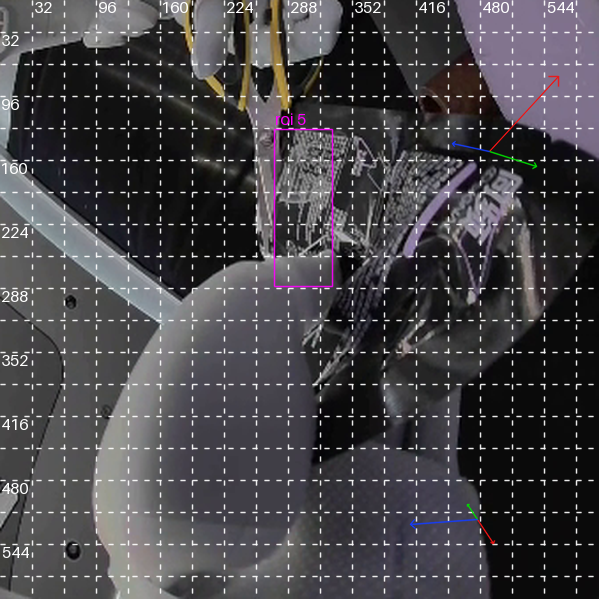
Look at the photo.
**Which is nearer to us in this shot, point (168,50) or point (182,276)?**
Closer: point (168,50)

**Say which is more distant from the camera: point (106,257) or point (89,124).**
Point (106,257), it's more distant.

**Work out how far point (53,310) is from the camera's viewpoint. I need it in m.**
Somewhere near 0.88 meters.

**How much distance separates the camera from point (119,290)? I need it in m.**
The depth is 1.26 meters.

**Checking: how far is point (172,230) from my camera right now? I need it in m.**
1.32 meters or so.

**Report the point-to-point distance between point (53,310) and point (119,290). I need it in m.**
That's roughly 0.44 meters.

